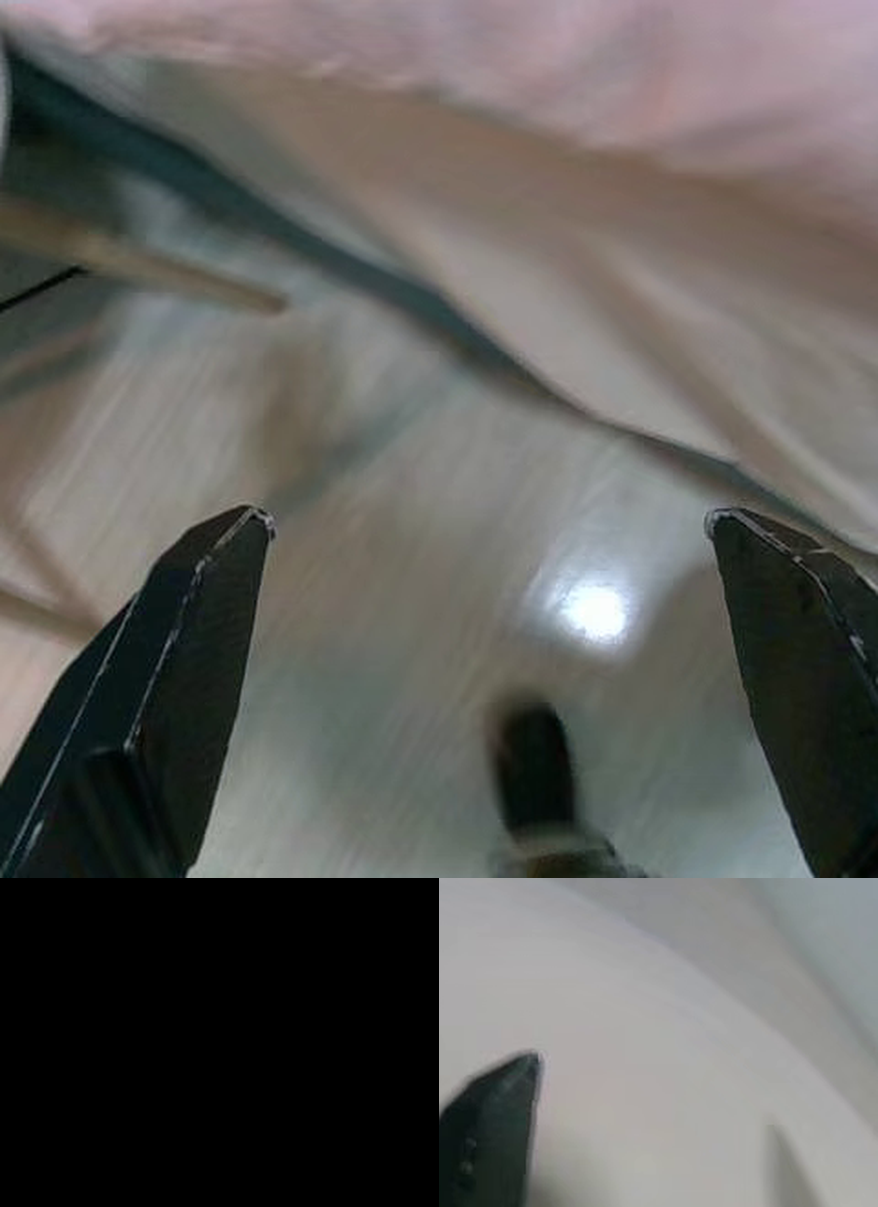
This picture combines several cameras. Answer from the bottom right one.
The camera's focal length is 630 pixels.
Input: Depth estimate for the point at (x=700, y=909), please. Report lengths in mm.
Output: About 863 mm.
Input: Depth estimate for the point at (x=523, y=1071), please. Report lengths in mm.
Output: About 105 mm.
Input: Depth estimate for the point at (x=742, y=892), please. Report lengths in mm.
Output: About 924 mm.
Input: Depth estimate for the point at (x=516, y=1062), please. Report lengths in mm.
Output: About 109 mm.
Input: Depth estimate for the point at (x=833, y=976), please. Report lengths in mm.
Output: About 874 mm.
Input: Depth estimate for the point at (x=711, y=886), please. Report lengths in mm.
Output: About 909 mm.
